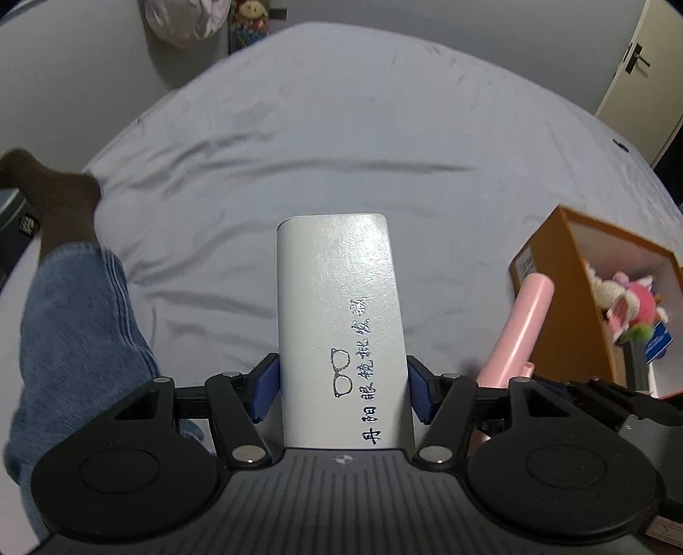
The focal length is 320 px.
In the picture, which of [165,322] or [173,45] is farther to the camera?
[173,45]

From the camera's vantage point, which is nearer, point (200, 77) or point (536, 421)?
point (536, 421)

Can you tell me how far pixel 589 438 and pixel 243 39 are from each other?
2.334 meters

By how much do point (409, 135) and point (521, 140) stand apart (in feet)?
1.003

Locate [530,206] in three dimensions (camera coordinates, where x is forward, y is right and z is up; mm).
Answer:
(451, 311, 133)

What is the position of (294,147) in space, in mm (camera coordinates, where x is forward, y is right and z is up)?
(430, -70, 203)

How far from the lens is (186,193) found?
0.366 meters

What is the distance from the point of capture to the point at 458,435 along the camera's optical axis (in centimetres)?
6.9

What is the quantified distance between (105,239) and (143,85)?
1485mm

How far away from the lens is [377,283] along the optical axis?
5.61 inches

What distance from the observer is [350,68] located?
637 millimetres

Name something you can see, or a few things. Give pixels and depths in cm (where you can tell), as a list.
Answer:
- door (640, 64)
- grey bed sheet (341, 149): 44.0 cm
- container (554, 309)
- brown sock (56, 200)
- white glasses case (337, 299)

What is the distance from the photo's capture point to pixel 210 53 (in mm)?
1479

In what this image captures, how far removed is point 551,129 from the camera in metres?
0.679

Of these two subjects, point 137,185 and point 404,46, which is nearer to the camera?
point 137,185

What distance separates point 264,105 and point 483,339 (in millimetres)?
512

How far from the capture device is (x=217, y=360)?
272mm

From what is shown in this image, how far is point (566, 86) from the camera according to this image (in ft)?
4.404
